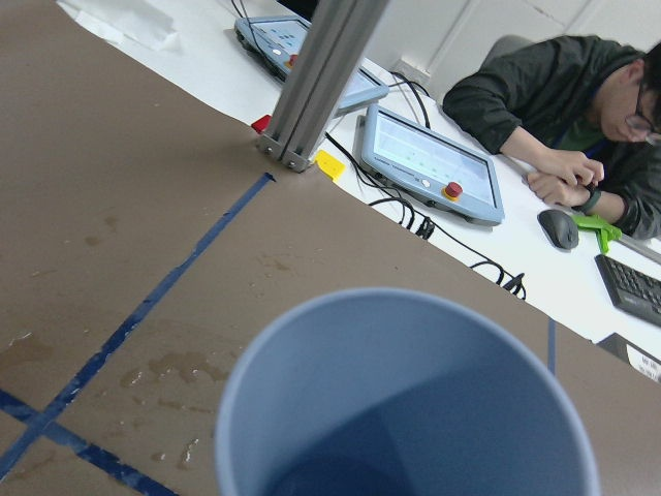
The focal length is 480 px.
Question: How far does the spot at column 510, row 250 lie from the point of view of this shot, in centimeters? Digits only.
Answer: 88.2

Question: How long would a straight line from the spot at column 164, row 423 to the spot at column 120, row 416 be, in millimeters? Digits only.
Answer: 30

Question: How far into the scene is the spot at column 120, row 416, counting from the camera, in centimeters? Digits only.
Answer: 32.6

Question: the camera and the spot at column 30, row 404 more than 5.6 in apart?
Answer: yes

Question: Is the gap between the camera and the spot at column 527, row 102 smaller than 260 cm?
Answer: yes

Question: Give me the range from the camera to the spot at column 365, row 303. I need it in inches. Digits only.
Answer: 7.0

